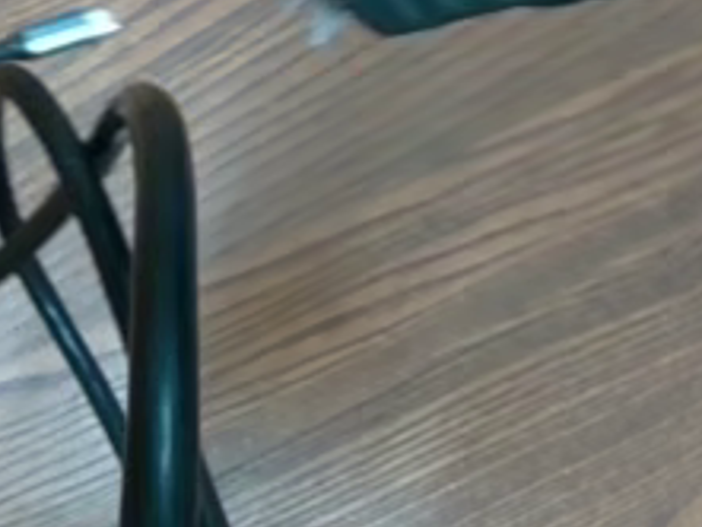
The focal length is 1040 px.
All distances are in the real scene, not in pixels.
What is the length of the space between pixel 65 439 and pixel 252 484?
72 mm

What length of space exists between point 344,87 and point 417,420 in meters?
0.141

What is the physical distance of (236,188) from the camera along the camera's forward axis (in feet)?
1.368

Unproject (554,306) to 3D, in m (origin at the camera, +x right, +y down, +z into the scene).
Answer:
(0.078, 0.018, 0.433)

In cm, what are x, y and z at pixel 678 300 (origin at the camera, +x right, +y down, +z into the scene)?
(12.8, 1.6, 44.6)

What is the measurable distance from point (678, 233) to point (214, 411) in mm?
206

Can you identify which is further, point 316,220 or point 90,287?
point 316,220

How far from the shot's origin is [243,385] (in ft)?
1.292

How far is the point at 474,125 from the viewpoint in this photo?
1.471 feet

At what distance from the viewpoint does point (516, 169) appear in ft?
1.465

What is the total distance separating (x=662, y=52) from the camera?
47.8 cm

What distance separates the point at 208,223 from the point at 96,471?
10.7 cm

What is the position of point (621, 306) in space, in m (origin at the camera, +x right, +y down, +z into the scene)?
(0.105, 0.018, 0.439)

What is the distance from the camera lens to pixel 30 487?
364mm

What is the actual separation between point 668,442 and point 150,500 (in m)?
0.372

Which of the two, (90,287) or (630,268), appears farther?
(630,268)

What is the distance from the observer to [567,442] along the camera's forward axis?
41.7 centimetres

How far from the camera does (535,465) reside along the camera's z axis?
1.351 ft

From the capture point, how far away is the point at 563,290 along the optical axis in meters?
0.435

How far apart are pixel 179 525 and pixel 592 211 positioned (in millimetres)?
382
